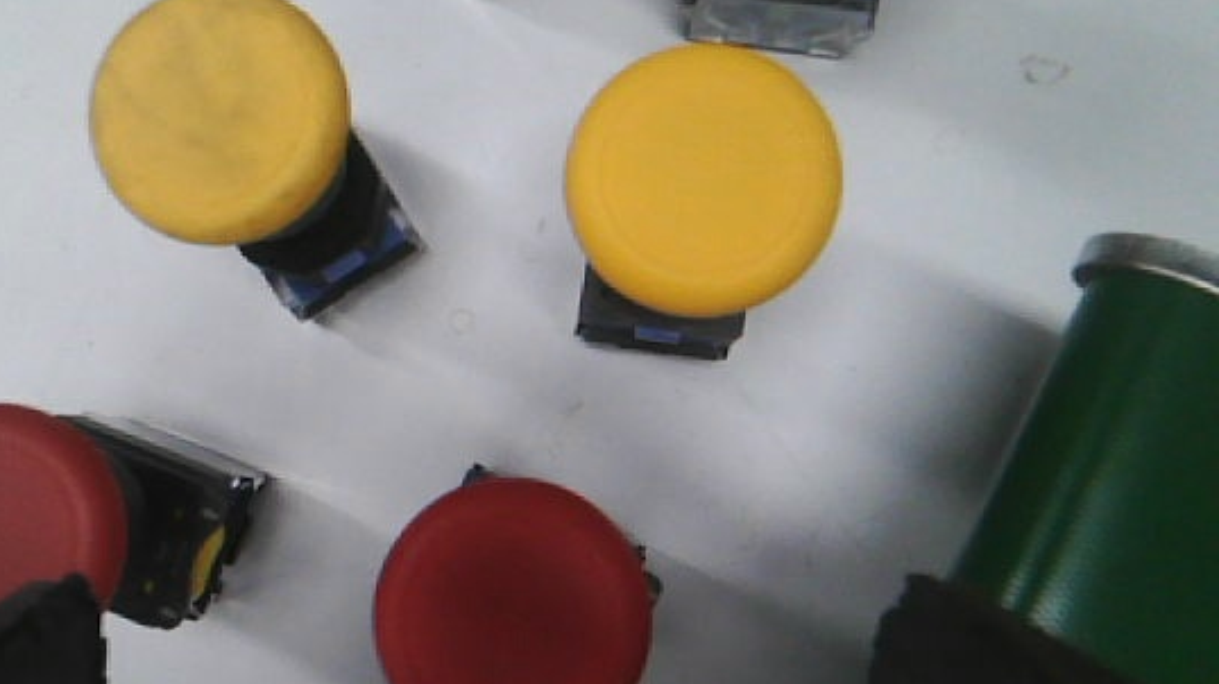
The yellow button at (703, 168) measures 37 mm across.
